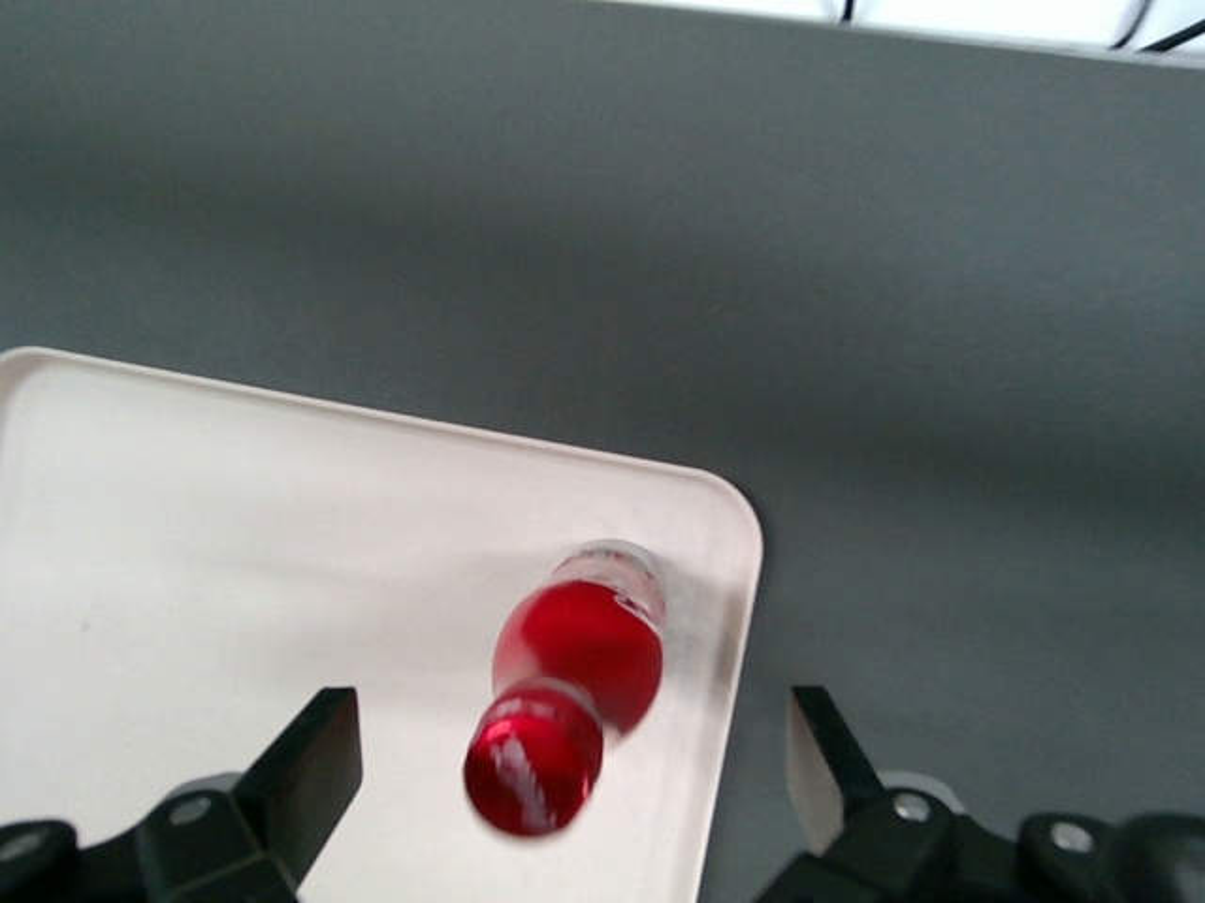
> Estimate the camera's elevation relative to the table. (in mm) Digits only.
341
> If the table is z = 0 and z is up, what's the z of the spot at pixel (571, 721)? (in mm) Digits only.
164
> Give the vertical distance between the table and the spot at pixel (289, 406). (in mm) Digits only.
0
